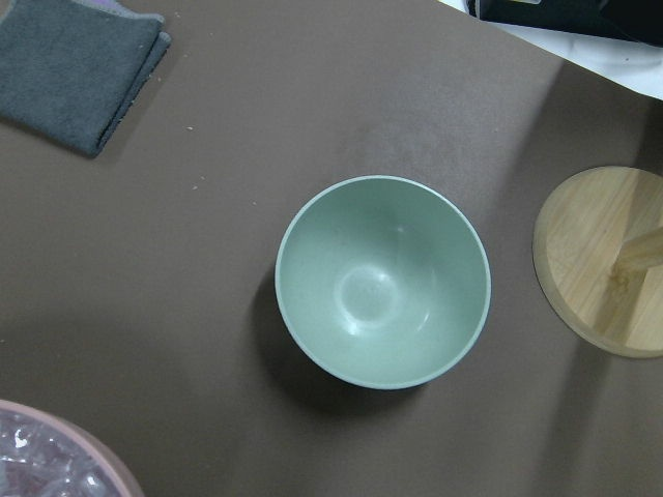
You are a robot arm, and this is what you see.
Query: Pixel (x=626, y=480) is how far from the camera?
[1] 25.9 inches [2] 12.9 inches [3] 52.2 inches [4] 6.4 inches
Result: [2]
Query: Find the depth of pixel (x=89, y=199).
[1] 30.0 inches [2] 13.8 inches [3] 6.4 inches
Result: [2]
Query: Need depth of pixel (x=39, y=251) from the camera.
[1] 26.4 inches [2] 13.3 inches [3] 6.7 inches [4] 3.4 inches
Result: [2]
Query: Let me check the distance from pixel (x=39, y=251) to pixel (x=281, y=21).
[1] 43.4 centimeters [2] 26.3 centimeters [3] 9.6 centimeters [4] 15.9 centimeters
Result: [2]
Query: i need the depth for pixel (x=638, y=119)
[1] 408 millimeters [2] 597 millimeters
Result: [1]
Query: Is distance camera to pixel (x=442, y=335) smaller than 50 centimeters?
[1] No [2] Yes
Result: [2]
